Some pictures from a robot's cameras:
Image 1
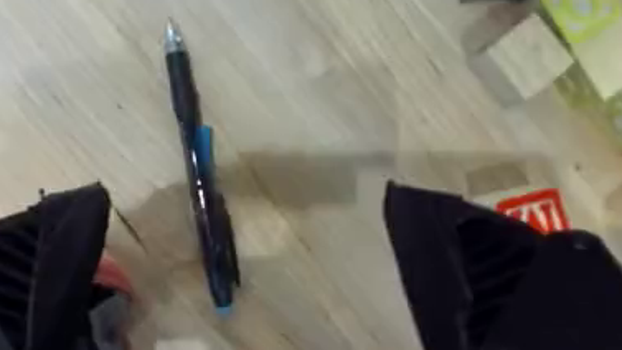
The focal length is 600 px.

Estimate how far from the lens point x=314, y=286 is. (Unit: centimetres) 30.5 cm
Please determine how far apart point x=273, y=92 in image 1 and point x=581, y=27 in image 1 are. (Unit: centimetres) 14.5 cm
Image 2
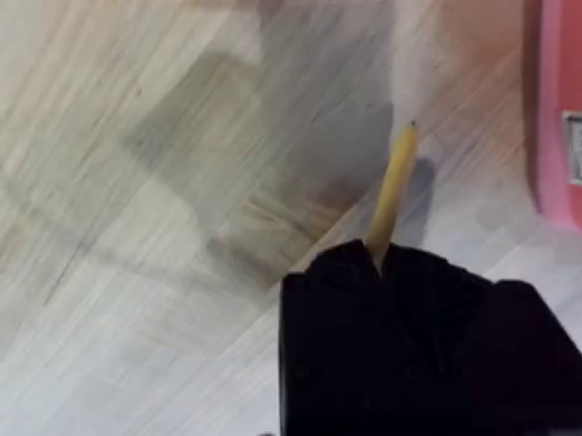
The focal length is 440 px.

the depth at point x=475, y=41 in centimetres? 20.6 cm
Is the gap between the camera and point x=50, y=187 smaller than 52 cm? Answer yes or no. Yes
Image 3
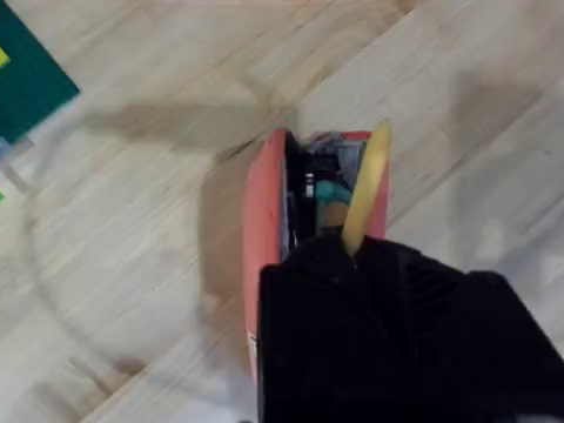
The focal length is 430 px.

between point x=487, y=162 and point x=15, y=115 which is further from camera Point x=487, y=162
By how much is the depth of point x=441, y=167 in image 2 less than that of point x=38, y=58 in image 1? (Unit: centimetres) 6.1 cm
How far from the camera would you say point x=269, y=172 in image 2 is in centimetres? 22.2 cm
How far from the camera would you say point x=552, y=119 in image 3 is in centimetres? 41.7 cm
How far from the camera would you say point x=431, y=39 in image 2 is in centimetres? 20.3 cm
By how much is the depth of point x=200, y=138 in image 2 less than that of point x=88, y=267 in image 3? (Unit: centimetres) 11.8 cm
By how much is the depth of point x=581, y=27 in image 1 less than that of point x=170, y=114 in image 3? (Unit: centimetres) 4.9 cm
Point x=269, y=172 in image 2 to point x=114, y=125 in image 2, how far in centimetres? 7.7 cm
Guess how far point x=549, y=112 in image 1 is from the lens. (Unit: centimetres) 31.8 cm
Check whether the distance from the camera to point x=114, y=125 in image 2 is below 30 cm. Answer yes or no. Yes
